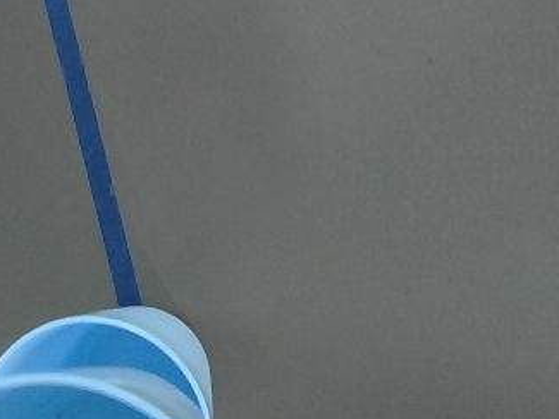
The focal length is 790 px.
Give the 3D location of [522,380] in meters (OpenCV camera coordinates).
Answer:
(0.090, 0.063, 0.320)

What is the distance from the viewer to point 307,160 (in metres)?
0.32

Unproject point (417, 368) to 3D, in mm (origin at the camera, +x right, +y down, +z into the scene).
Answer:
(51, 60, 320)

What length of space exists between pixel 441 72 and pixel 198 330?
13.8 cm

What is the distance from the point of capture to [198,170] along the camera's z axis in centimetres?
31.6

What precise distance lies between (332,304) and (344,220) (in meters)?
0.03

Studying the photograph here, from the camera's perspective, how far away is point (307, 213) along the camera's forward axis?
0.32 metres

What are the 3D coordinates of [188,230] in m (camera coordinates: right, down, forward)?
(-0.036, 0.009, 0.318)

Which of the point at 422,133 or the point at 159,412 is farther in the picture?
the point at 422,133

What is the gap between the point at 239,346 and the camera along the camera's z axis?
32.0 cm

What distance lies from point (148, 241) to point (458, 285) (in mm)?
121

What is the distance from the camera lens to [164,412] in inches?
7.39

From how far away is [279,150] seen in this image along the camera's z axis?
316mm

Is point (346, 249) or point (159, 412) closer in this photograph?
point (159, 412)

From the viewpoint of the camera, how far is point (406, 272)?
0.32 metres

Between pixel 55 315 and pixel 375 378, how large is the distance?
0.13m

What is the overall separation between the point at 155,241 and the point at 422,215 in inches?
4.11

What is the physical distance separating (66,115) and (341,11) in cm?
11.8

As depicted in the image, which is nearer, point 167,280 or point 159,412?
point 159,412

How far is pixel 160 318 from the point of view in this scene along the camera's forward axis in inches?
12.09

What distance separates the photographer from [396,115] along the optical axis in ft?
1.03
